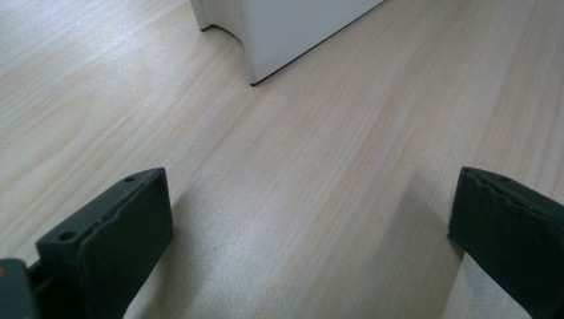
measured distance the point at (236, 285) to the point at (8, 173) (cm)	9.7
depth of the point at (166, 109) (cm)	12.3
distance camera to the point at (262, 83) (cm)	12.9
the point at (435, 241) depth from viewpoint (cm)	9.9
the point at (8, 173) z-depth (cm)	10.9
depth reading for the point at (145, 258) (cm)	7.1
